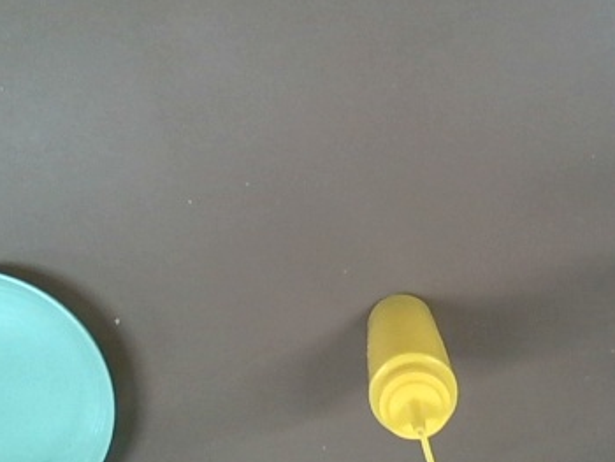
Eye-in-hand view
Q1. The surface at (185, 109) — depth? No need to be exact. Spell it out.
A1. four hundred eighty-three millimetres

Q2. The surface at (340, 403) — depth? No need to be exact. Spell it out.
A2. five hundred eleven millimetres

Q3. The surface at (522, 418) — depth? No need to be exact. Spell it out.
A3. five hundred millimetres

